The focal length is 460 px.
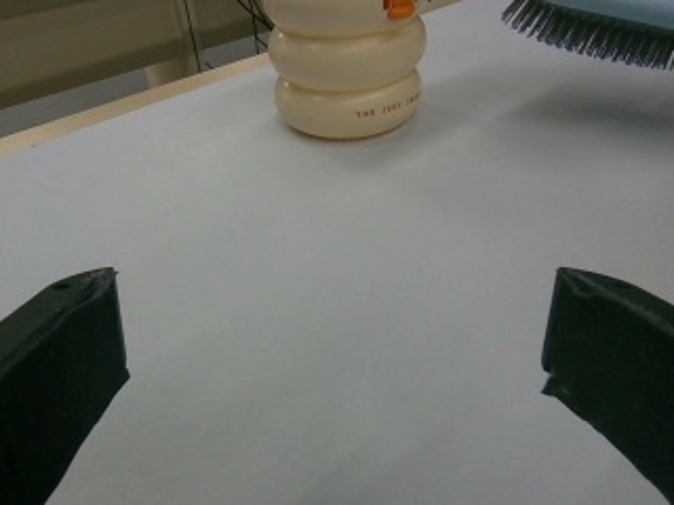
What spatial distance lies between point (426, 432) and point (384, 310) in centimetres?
5.7

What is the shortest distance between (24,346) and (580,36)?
35.3 cm

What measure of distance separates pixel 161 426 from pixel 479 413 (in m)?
0.112

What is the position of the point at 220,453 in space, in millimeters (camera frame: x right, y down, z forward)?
(-39, 68, 150)

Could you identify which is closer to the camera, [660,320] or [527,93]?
[660,320]

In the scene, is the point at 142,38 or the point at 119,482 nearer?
the point at 119,482

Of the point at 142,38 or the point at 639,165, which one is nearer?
the point at 639,165

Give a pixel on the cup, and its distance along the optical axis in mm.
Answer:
(350, 72), 282 mm

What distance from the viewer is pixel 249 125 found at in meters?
0.346

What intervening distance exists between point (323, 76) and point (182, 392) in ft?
0.678

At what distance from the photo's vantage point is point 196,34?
1600mm

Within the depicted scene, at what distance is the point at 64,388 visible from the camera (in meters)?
0.068

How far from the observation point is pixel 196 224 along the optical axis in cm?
25.1

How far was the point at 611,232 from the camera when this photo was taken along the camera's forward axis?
237 mm

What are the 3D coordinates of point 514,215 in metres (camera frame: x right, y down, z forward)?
(0.093, -0.020, 0.251)

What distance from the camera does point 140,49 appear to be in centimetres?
150.0

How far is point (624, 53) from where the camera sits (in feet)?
0.986

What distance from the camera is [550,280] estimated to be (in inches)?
8.36
